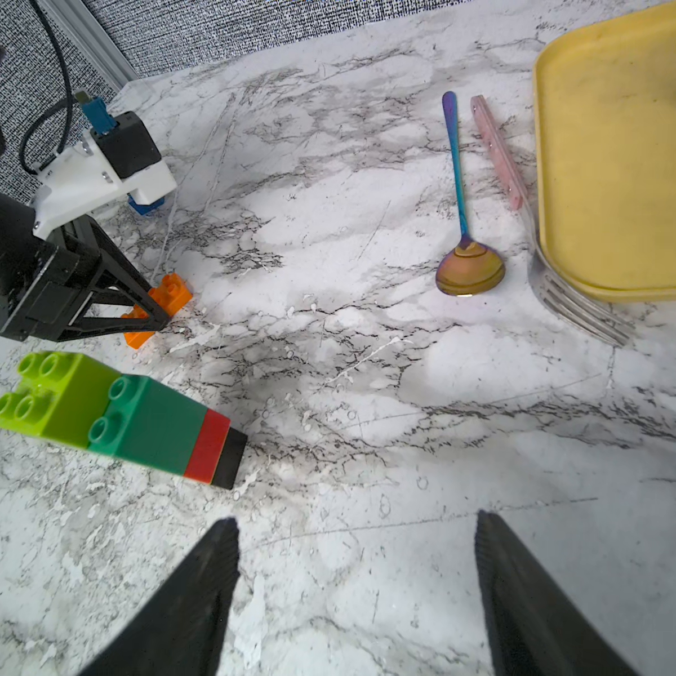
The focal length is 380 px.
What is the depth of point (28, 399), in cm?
14.6
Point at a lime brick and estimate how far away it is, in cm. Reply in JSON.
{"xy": [57, 402], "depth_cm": 14.5}
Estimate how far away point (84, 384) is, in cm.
15.2
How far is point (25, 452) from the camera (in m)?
0.321
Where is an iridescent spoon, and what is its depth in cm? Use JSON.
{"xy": [470, 273], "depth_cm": 22.0}
